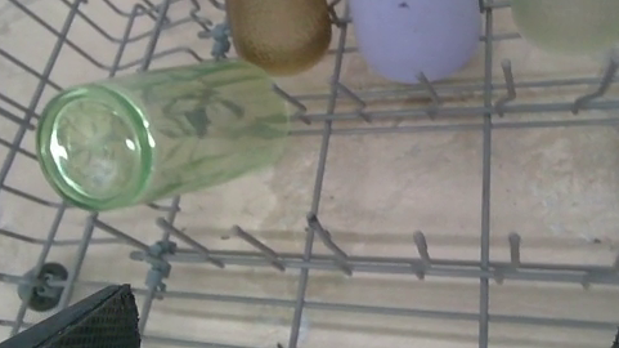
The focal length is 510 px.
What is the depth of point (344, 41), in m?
0.422
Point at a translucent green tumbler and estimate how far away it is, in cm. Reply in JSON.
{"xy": [152, 135], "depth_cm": 23.6}
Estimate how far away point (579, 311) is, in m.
0.290
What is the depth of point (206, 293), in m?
0.360
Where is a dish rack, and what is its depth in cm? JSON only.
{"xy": [309, 271], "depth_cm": 34.5}
